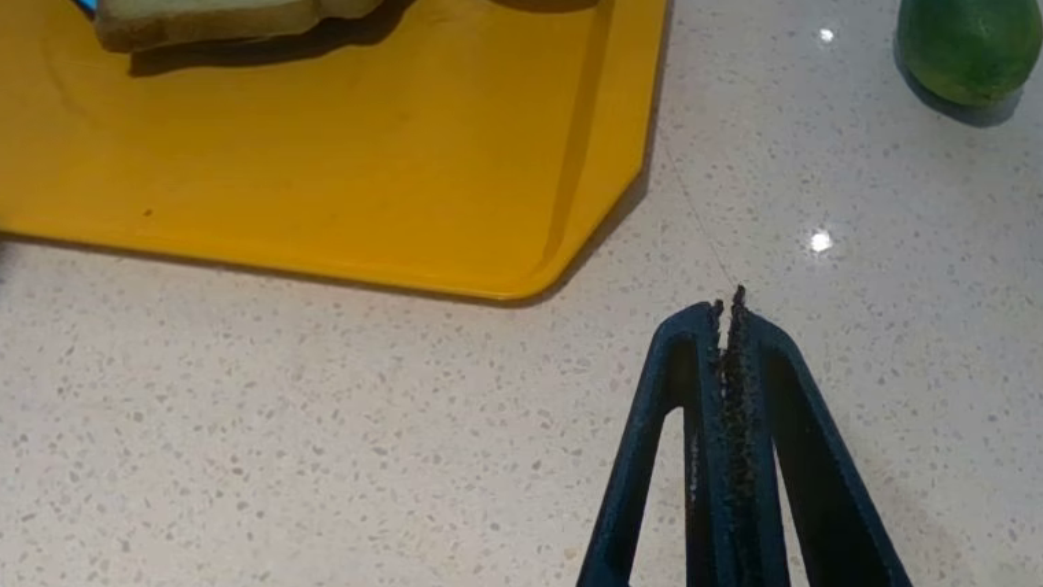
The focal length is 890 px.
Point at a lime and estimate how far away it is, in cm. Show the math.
Pixel: (968, 10)
Edge pixels: (900, 12), (1041, 47)
Size in pixels = √((1041 - 900)² + (47 - 12)²) = 145 px
Physical size ≈ 7.0 cm
Depth = focal length × physical size / size in pixels = 890 × 7.0 / 145 = 43.0 cm
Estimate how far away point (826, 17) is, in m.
0.484
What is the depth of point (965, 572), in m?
0.354
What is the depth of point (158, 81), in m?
0.431
